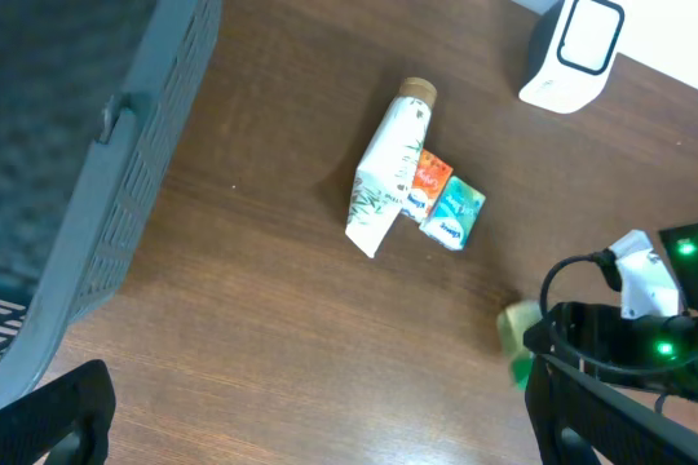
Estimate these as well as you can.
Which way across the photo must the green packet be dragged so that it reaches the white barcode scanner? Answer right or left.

right

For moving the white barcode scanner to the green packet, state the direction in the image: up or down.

down

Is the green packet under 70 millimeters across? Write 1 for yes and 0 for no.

1

